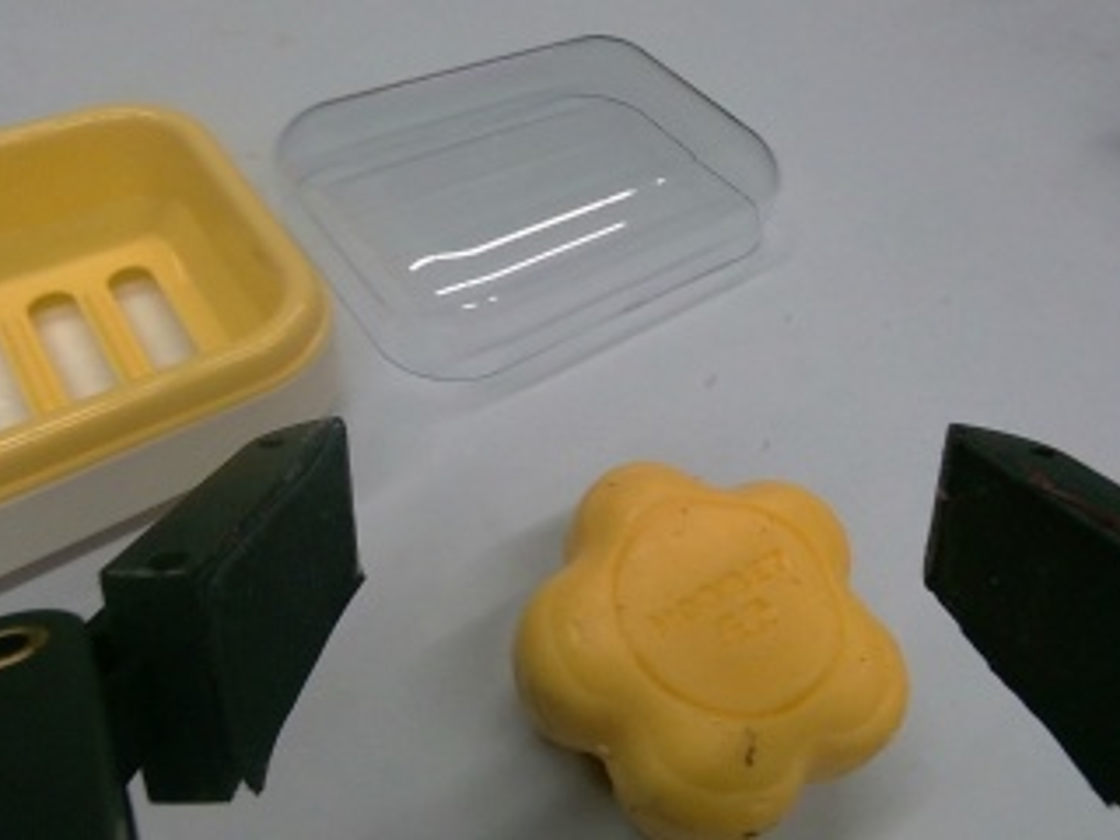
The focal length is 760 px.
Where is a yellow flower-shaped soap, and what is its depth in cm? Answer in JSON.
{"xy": [715, 642], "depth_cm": 11.7}
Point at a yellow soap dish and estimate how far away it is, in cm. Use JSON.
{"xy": [19, 334], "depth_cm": 16.8}
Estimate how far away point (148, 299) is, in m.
0.18
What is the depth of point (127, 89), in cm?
24.1
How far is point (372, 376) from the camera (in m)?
0.18
